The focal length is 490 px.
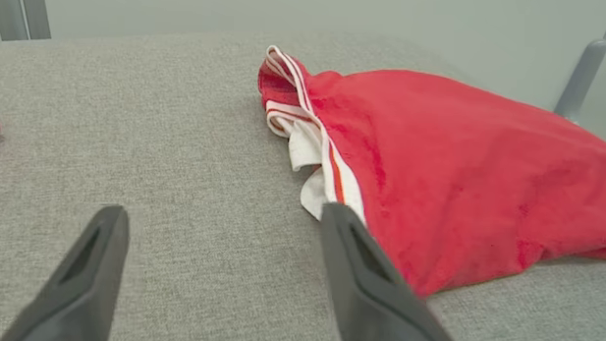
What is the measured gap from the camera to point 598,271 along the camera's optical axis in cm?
27.1

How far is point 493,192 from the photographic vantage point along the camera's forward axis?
26.2cm

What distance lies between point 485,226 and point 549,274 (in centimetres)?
4.5

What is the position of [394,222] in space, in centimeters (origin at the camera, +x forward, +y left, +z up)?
(22.5, -3.9, -2.3)

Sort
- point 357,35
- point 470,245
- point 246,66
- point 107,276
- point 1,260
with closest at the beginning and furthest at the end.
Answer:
point 107,276 → point 1,260 → point 470,245 → point 246,66 → point 357,35

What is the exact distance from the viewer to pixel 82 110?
0.292 meters

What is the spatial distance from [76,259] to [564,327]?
22.6 cm

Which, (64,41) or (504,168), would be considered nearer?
(504,168)

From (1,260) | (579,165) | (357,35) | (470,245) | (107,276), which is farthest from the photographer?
(357,35)

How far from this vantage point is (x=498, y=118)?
0.993 feet

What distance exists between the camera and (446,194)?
24.4 cm

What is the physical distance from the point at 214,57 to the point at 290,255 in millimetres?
216

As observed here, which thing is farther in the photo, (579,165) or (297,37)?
(297,37)

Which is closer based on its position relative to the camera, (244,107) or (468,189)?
(468,189)

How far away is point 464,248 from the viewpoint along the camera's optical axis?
23.5 cm

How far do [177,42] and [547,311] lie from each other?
0.325 m

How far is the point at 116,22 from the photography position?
2.200 ft

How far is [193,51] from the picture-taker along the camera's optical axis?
39.2 centimetres

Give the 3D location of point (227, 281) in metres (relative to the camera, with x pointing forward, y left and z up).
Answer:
(0.212, 0.034, -0.050)

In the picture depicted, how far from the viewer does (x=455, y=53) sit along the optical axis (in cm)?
91.0

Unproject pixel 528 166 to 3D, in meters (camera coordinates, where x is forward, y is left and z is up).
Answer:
(0.281, -0.117, 0.002)

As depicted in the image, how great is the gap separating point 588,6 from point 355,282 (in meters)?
1.028

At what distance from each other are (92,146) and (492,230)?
213 mm
